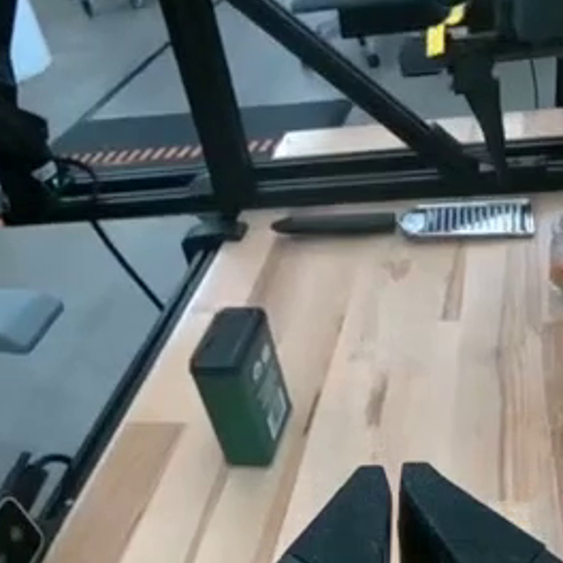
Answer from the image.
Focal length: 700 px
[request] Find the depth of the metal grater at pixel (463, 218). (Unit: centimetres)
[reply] 60.8cm
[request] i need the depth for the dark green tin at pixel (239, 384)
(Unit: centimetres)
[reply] 38.5cm
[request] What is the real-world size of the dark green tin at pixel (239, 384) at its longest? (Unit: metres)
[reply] 0.097m
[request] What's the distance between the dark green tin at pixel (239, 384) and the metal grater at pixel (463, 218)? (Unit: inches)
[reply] 12.3in
